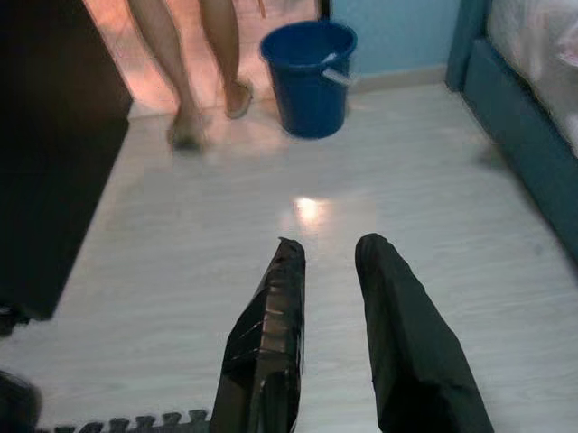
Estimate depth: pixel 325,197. 106.1 cm
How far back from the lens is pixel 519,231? 93.5 cm
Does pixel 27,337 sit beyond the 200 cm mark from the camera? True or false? false
